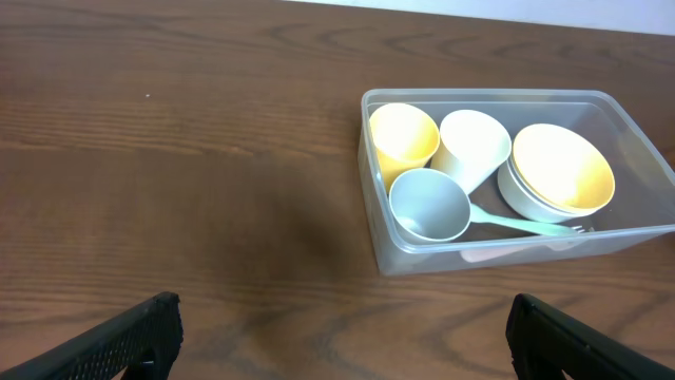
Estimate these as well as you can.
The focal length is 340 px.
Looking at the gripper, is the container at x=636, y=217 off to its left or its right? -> right
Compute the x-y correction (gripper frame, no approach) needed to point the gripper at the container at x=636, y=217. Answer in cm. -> right: 32.5, then down: 11.8
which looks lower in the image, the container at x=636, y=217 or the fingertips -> the fingertips
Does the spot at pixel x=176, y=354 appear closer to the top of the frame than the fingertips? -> no
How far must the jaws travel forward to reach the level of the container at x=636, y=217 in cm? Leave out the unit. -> 25.1
